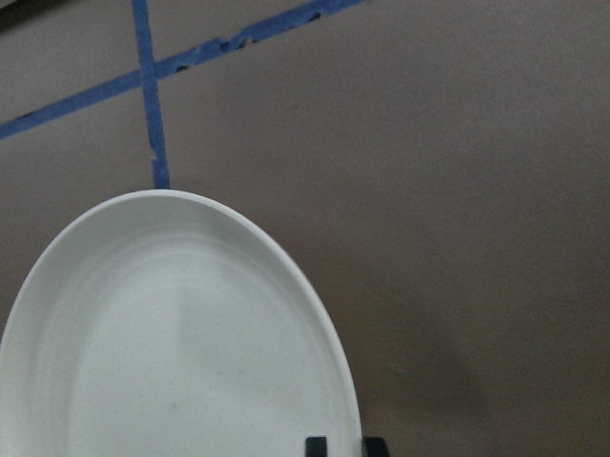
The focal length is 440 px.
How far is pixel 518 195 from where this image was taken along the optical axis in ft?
0.56

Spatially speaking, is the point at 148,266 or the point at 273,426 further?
the point at 148,266

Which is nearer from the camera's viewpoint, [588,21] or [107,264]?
[588,21]

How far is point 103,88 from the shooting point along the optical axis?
0.25 m

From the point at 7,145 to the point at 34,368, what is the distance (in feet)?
0.46

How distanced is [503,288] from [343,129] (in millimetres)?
94

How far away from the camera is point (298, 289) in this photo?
0.19 metres

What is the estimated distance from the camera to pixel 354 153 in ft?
0.64

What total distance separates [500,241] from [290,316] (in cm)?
9.2

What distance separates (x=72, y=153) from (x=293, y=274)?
159 mm

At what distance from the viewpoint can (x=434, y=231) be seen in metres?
0.18

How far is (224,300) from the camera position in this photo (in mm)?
206

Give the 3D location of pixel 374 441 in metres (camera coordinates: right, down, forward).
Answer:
(0.025, 0.079, 0.161)

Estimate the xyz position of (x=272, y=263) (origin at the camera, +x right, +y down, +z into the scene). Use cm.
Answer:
(-1.5, 1.6, 19.4)

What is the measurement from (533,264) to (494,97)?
67 millimetres

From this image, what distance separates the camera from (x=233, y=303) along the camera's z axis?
0.670 ft

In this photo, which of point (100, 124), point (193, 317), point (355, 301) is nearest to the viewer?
point (355, 301)

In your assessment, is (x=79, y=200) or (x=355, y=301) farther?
(x=79, y=200)

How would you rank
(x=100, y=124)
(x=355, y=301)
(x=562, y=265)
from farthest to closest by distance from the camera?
(x=100, y=124) > (x=355, y=301) > (x=562, y=265)

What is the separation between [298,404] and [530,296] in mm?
103

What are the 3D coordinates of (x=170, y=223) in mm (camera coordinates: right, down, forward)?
(-65, -2, 211)

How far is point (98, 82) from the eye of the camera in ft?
0.82

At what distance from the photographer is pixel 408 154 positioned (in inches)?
7.31
